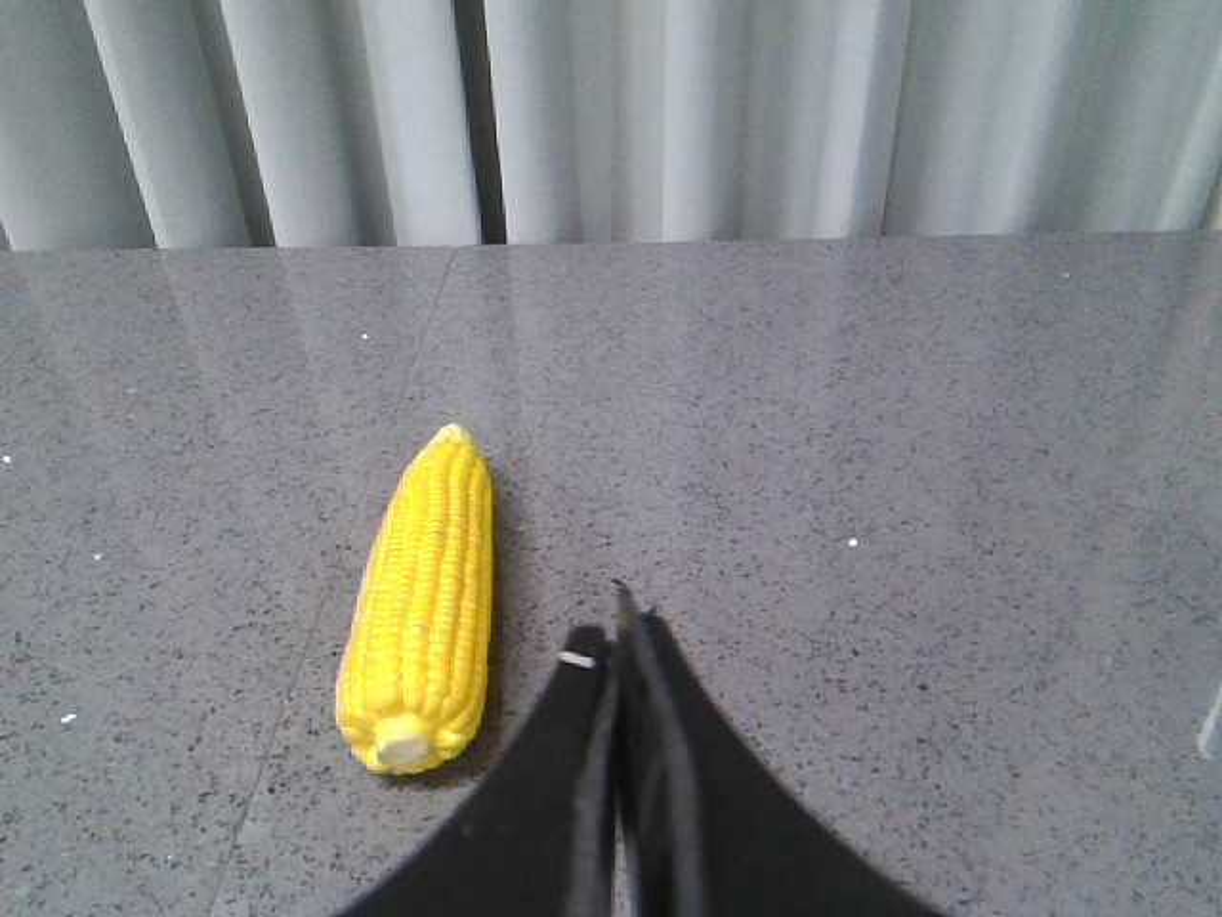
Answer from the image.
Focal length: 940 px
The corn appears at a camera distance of 11.9 inches.
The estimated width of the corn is 1.8 inches.
